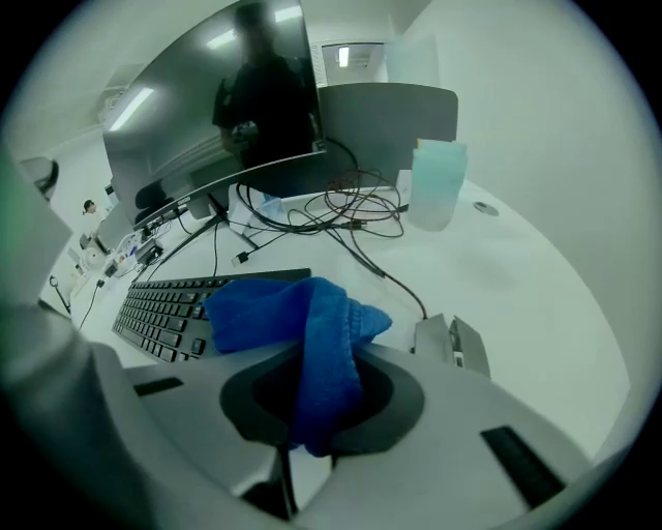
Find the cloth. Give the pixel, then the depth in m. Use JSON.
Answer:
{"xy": [309, 332], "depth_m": 0.088}

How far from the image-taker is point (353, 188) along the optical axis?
0.366 meters

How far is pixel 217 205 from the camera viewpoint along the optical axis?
0.348 m

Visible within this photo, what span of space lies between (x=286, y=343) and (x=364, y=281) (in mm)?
123

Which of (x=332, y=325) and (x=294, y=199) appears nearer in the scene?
(x=332, y=325)

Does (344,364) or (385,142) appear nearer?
(344,364)

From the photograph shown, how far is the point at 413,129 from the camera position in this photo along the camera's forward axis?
0.262 meters

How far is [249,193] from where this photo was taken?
0.973ft

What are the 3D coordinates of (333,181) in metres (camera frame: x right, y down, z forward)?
(0.009, -0.197, 0.364)

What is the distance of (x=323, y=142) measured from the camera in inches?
8.07

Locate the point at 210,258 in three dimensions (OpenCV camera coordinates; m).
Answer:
(-0.243, -0.005, 0.272)

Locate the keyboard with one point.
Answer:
(171, 305)

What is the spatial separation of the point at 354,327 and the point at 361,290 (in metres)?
0.086

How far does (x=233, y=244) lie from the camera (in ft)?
0.956

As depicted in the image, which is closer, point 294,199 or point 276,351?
point 276,351

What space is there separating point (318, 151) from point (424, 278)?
239 millimetres

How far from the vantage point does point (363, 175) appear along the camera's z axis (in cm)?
35.2

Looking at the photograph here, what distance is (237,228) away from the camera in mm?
289

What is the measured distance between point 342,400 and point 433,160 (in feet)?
0.871
